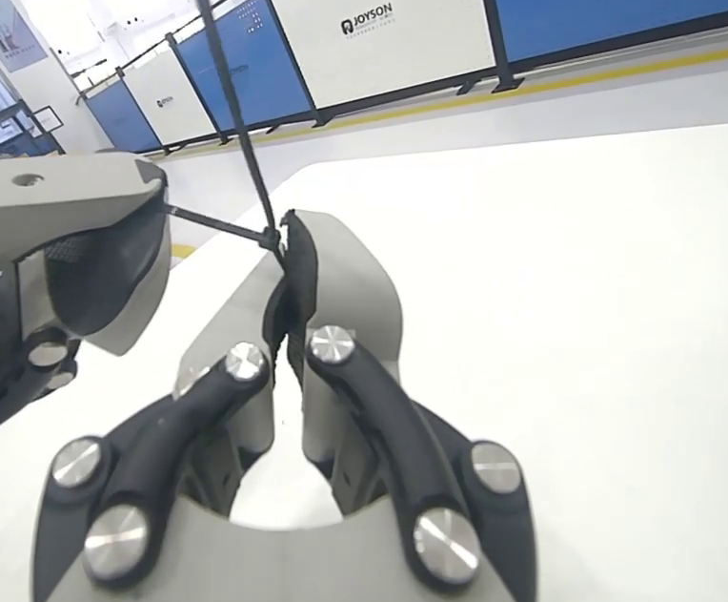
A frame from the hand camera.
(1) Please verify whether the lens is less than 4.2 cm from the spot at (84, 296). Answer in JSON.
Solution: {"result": false}
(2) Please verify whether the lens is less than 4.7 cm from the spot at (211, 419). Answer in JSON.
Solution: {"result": false}
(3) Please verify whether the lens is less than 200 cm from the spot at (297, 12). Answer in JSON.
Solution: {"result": false}
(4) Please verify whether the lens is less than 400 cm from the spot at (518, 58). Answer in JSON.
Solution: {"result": true}
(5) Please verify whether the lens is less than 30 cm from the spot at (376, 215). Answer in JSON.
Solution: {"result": false}
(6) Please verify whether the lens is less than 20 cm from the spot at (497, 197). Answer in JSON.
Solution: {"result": false}
